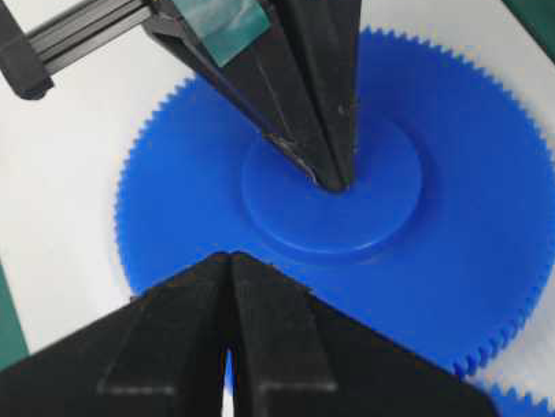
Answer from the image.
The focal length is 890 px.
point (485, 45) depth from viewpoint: 35 cm
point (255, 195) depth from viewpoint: 30 cm
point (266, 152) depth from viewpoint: 30 cm
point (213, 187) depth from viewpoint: 31 cm
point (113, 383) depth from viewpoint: 9 cm
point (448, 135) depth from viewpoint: 31 cm
